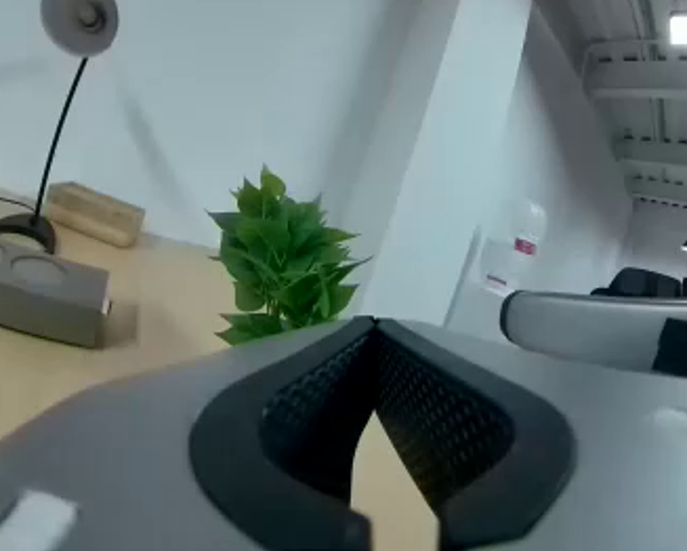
Question: Range to the point at (133,211)? Report lengths in inches.
Answer: Roughly 27.3 inches.

Question: Measured from the camera, is the point at (429,419) farther than the point at (116,371)? (yes/no)
Answer: No.

Question: Of the two, the point at (156,207) and the point at (372,62), which is closest to the camera?
Answer: The point at (156,207).

Question: Find the distance between the point at (429,419) and the point at (133,211). Report lengths in inches.
Answer: Roughly 32.4 inches.

Question: Tell me how far it is between the point at (127,366) and the point at (627,76). Report lengths in inches.
Answer: Roughly 133.1 inches.

Question: depth of the point at (627,76)
Report lengths in inches.
Answer: Roughly 66.8 inches.

Question: Tell me how far into the scene the point at (127,366) sits, measured from the camera. Report lengths in inches.
Answer: Roughly 14.8 inches.

